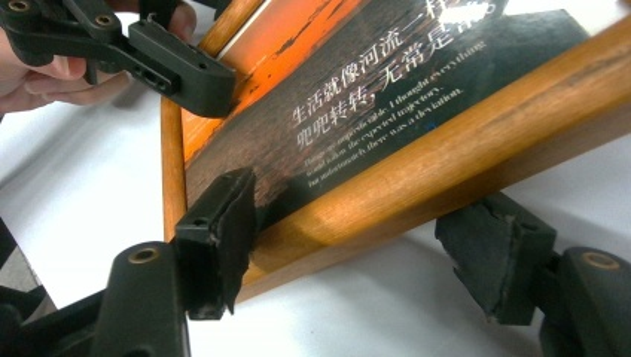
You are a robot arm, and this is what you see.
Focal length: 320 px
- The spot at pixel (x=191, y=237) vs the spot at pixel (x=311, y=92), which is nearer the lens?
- the spot at pixel (x=191, y=237)
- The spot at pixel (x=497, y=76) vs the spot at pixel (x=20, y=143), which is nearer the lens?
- the spot at pixel (x=497, y=76)
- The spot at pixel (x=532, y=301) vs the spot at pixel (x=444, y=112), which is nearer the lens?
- the spot at pixel (x=532, y=301)
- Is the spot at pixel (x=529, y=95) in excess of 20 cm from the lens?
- nope
